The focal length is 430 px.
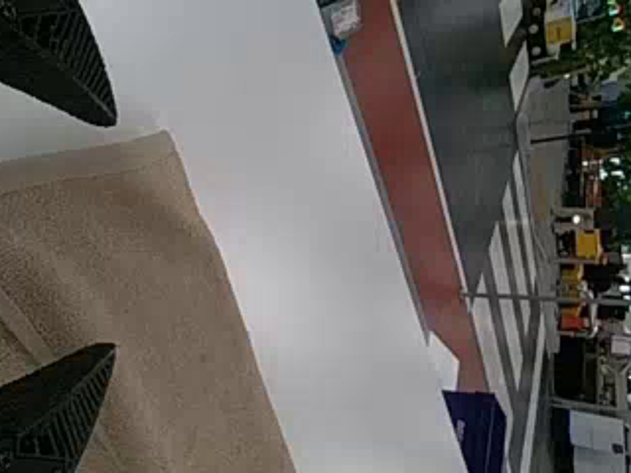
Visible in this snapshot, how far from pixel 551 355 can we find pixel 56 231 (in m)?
9.10

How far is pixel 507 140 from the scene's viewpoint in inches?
224.99

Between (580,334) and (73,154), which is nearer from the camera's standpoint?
(73,154)

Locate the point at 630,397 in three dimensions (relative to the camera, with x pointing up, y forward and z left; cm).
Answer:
(-279.0, 774.7, -543.5)

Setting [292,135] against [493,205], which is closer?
[292,135]

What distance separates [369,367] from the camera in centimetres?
56.6

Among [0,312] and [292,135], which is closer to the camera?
[0,312]

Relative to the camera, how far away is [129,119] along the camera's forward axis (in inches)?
11.33

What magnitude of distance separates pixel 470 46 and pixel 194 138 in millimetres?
4777

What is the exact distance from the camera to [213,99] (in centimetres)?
35.3

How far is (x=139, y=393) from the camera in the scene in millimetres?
265

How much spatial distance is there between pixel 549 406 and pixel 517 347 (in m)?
2.93

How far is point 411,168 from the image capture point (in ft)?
9.73

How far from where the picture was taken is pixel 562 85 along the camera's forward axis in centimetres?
881.4

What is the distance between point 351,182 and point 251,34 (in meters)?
0.21

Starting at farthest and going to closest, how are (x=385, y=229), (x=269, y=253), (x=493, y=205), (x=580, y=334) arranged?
1. (x=580, y=334)
2. (x=493, y=205)
3. (x=385, y=229)
4. (x=269, y=253)

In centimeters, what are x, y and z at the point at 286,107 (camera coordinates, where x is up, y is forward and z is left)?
(13.2, 43.4, 3.0)

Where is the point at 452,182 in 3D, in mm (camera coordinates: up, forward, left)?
(461, 3696, -1151)

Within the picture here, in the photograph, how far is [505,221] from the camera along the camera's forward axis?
534.6cm

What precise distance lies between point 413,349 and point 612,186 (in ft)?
39.66

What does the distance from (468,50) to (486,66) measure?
2.352 ft

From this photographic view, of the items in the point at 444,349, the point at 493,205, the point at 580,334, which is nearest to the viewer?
the point at 444,349

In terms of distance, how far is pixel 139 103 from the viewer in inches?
11.56
